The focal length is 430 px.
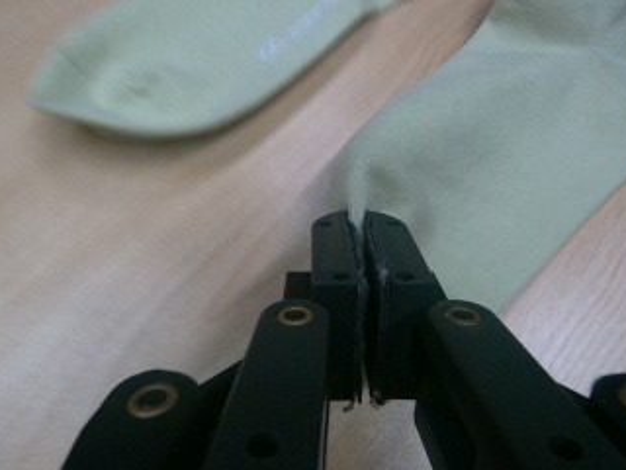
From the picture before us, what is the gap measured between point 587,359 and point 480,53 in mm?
112

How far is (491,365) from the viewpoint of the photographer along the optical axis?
61 millimetres

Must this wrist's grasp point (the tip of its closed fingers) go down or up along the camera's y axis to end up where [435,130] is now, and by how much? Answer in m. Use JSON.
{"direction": "up", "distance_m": 0.036}

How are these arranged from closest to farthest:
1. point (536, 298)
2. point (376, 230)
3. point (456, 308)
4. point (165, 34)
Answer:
point (456, 308), point (376, 230), point (536, 298), point (165, 34)

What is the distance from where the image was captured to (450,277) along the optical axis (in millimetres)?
112

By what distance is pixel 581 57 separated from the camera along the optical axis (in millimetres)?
158

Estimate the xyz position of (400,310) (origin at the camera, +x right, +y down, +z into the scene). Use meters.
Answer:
(0.016, 0.014, 0.078)

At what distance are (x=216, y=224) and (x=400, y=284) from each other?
7.4 cm

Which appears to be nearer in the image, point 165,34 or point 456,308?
point 456,308

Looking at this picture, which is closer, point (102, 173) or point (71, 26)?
point (102, 173)

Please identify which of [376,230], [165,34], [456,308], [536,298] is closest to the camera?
[456,308]

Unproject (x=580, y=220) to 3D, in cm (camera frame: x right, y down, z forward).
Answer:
(8.1, -0.4, 12.8)

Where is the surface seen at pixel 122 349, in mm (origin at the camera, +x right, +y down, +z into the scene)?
(-52, 32, 117)

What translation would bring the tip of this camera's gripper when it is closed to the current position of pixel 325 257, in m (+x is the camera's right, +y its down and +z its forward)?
(-0.008, -0.003, -0.025)

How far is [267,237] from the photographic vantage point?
13.2 centimetres

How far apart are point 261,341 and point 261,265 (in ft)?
0.205

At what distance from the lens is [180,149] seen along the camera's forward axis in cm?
14.5

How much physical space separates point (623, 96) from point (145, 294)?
6.96 inches

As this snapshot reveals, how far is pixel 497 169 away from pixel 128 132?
0.400 feet

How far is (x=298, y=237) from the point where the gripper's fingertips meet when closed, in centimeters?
2.5

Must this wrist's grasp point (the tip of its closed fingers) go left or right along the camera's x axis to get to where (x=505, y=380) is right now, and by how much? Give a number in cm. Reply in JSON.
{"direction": "right", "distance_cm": 1.6}

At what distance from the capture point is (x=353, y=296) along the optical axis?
7.9 centimetres

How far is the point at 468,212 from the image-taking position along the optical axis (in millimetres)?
124

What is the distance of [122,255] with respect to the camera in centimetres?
12.8

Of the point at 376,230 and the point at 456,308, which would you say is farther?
the point at 376,230

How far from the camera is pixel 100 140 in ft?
0.478

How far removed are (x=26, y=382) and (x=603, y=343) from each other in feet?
0.524
